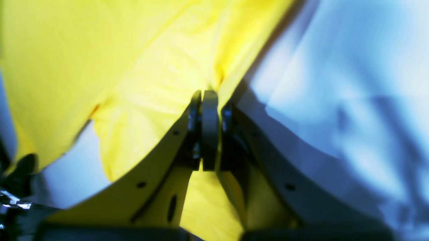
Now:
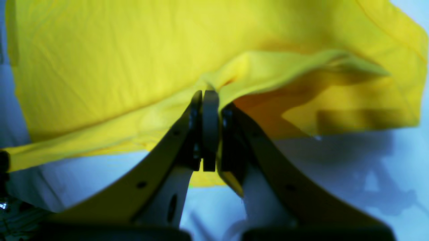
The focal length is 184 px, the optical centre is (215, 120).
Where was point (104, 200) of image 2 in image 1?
on the gripper
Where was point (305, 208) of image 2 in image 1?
on the gripper
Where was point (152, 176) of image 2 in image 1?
on the gripper
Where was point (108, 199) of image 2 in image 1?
on the gripper
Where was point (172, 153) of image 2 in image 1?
on the gripper
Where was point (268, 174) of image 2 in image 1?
on the gripper
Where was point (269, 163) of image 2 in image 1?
on the gripper
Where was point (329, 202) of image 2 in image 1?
on the gripper
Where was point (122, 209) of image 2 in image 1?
on the gripper
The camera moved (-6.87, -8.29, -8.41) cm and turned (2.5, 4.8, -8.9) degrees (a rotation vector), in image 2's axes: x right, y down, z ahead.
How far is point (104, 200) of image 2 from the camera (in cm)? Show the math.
In image 1: it moves with the camera, so can't triangulate
Depth by eye ≈ 5.2 cm
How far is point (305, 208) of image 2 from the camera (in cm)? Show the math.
In image 1: it moves with the camera, so can't triangulate
Depth by eye ≈ 4.9 cm
